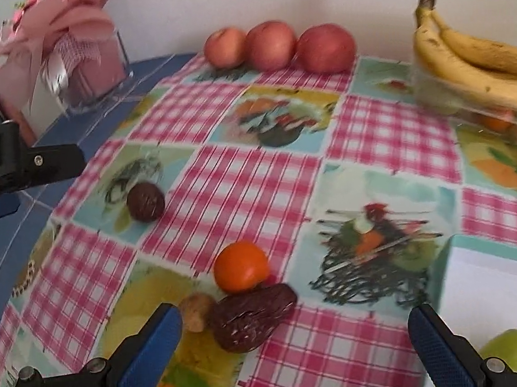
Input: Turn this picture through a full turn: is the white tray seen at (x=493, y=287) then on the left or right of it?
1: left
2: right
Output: 2
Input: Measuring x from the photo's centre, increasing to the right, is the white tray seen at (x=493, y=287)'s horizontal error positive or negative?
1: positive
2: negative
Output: 1
